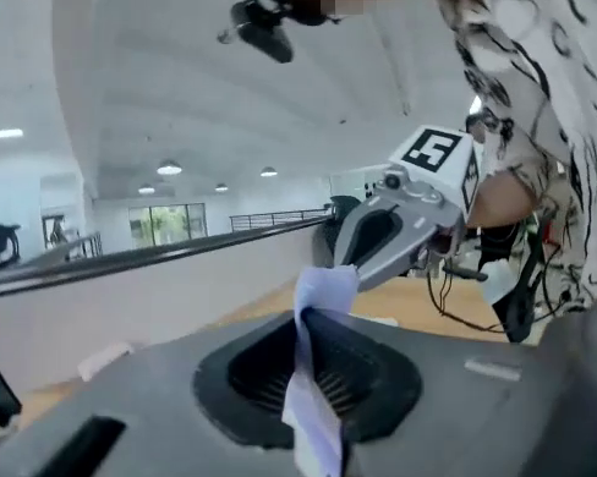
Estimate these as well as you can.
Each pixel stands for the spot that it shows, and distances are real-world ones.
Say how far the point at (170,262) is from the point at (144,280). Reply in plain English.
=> Measured in 3D, the distance from the point at (170,262) to the point at (144,280) is 8.3 centimeters.
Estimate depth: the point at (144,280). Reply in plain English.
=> The point at (144,280) sits 38.4 centimeters from the camera.
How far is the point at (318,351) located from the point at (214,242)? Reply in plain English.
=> As the crow flies, the point at (318,351) to the point at (214,242) is 55.1 centimeters.
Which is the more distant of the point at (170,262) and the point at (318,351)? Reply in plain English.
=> Looking at the point at (170,262) and the point at (318,351), the one further back is the point at (170,262).
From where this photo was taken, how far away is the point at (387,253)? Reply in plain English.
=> The camera sees the point at (387,253) at a depth of 16.0 centimeters.
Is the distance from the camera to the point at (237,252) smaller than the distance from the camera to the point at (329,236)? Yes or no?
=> yes
